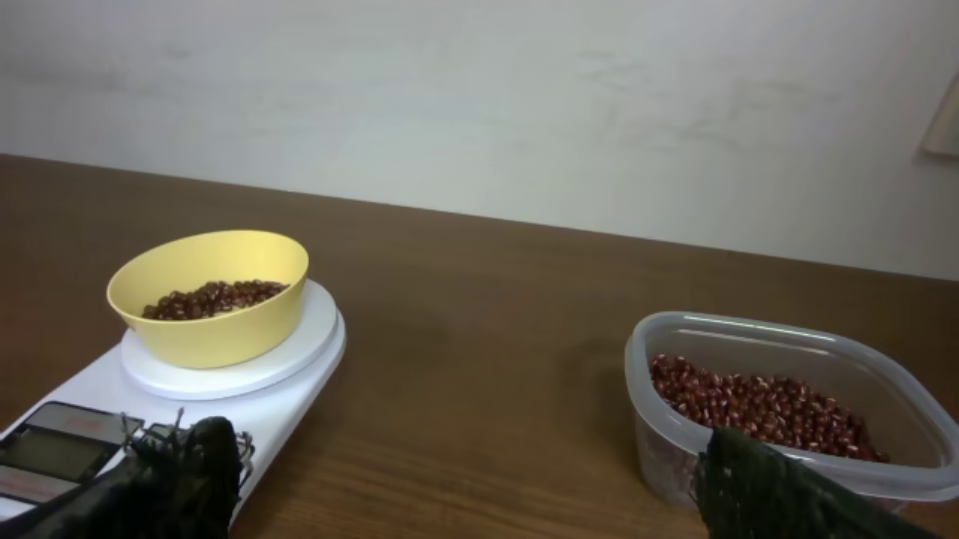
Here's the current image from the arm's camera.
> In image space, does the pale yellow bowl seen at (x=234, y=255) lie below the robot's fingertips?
No.
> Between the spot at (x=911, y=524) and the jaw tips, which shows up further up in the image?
The jaw tips are further up in the image.
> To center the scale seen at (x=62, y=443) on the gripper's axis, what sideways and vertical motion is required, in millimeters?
The in-plane displacement from the gripper axis to the scale seen at (x=62, y=443) amounts to 235 millimeters to the left and 133 millimeters down.
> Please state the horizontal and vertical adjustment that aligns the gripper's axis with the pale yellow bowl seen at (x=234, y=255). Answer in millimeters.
Move the gripper 187 millimeters to the left and 74 millimeters down.
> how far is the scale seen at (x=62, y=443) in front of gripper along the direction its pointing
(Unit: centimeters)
Something like 13.4 centimeters.
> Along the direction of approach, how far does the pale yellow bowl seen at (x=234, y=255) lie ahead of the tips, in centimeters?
About 26.9 centimeters.
